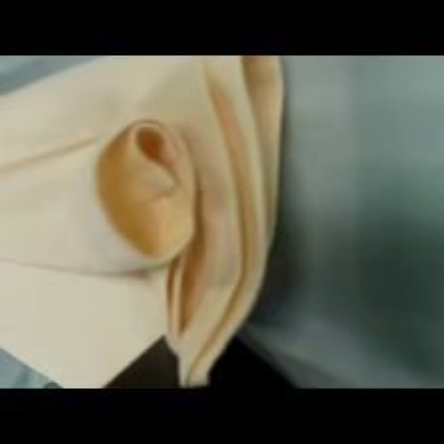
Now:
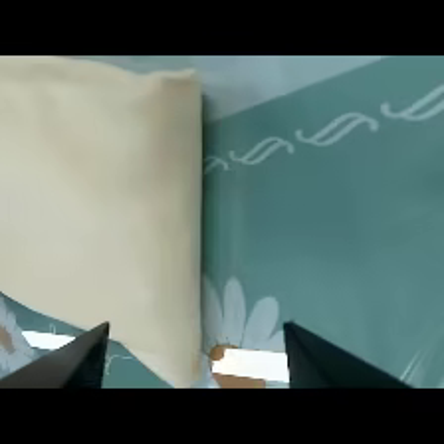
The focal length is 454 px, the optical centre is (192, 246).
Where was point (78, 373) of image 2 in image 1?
on the gripper
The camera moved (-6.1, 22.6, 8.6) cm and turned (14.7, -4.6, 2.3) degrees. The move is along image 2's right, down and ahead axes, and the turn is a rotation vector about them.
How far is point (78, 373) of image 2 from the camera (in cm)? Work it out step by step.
Match in image 1: it moves with the camera, so can't triangulate
Estimated depth ≈ 15.5 cm
